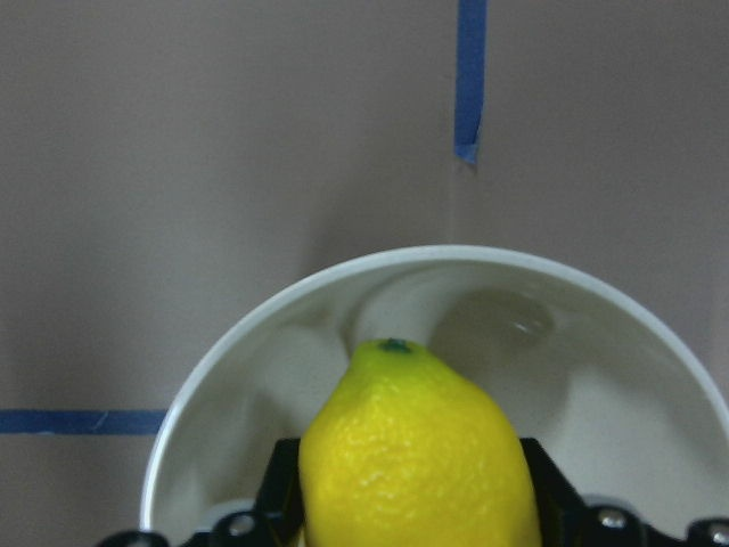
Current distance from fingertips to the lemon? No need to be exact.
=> 4 cm.
